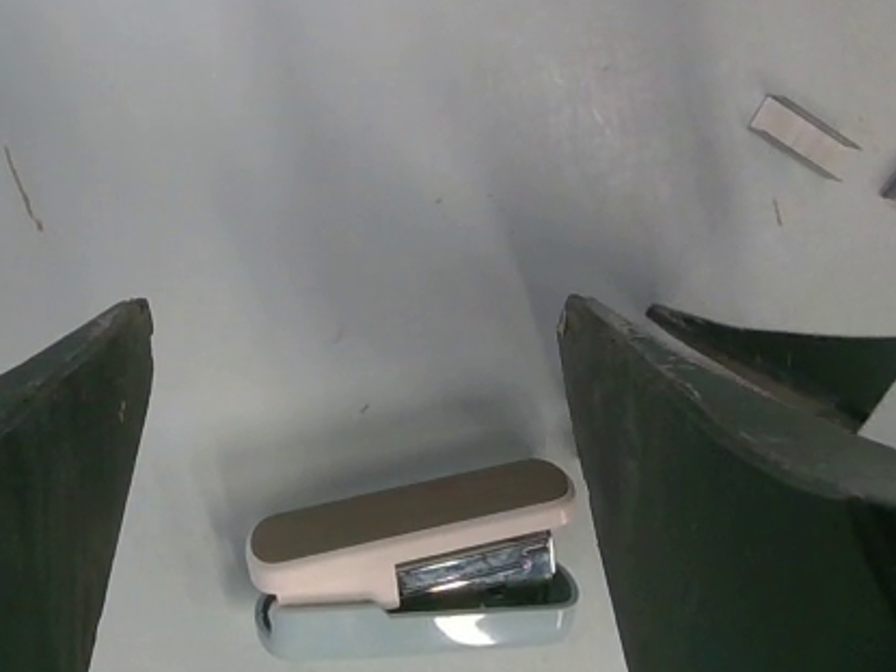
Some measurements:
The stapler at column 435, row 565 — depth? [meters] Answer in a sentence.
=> Relative to the camera, the stapler at column 435, row 565 sits at a depth of 0.264 m.
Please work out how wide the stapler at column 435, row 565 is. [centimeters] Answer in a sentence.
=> The span of the stapler at column 435, row 565 from edge to edge is 5.2 cm.
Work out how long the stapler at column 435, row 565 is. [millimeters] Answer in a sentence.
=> The estimate for the length of the stapler at column 435, row 565 is 98 mm.
